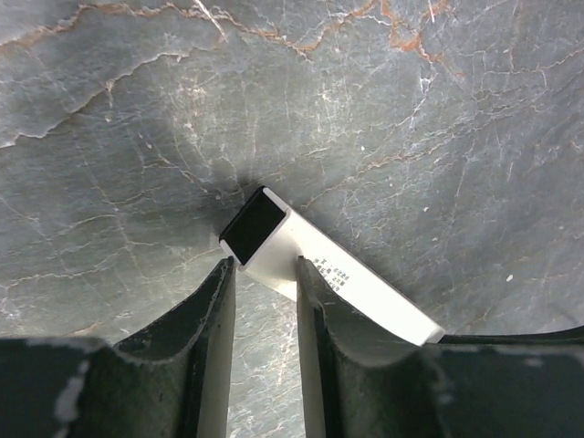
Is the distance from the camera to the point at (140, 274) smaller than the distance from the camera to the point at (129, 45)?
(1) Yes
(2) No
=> 2
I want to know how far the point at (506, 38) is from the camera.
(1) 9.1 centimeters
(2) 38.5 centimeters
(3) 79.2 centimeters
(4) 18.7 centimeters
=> 4
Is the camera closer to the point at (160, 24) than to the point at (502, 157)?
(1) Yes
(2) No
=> 1
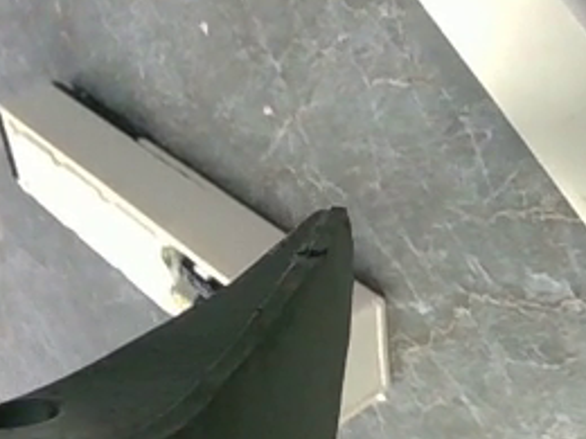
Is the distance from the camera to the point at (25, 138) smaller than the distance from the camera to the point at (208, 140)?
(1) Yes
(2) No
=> 2
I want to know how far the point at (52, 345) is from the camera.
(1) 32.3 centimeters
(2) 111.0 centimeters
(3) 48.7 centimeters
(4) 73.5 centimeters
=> 3
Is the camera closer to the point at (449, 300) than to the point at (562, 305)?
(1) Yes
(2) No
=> 2
